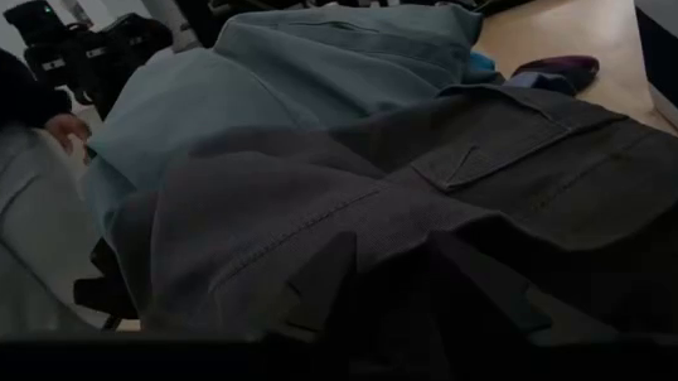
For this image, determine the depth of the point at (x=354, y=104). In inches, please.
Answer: 10.6 in
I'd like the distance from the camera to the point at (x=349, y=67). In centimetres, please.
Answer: 28.2 cm
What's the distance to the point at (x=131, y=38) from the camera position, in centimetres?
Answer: 70.1 cm
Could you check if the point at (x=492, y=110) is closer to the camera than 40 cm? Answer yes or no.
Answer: yes
